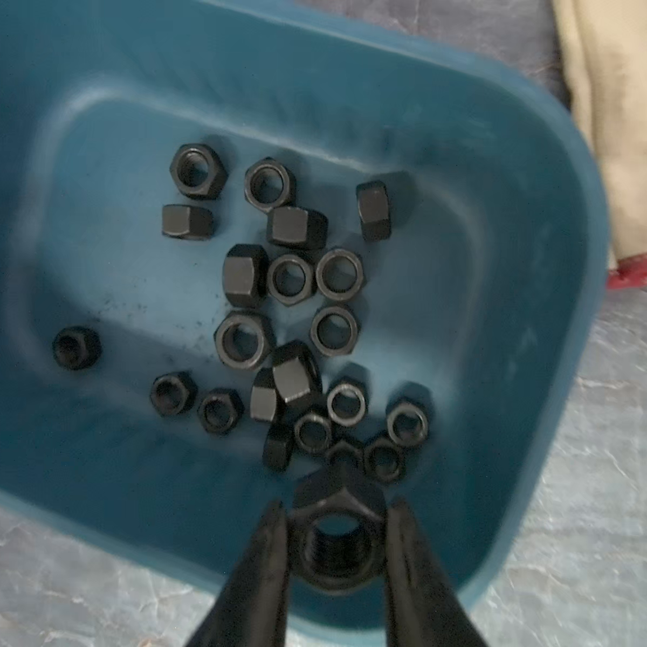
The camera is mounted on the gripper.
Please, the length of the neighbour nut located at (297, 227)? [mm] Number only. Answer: 24
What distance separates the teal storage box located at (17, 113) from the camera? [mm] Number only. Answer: 159
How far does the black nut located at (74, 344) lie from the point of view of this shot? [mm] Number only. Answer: 175
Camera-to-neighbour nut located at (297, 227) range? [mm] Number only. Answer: 143
